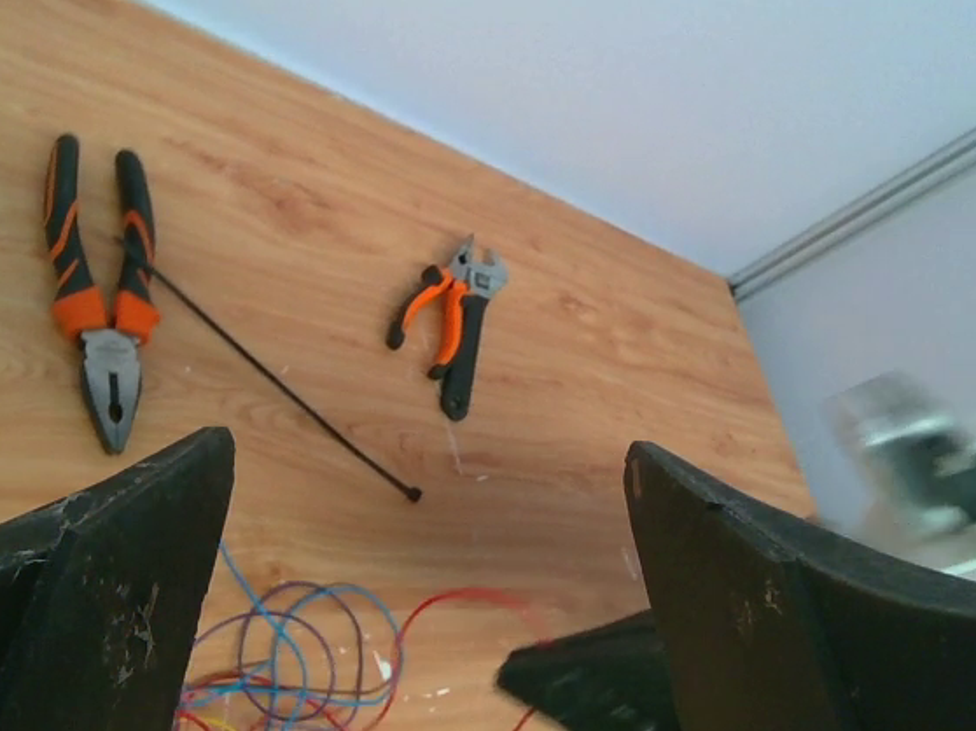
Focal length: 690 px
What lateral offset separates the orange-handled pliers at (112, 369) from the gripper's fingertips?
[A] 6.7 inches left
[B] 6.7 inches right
A

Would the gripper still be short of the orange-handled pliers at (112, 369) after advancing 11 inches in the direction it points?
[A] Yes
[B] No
B

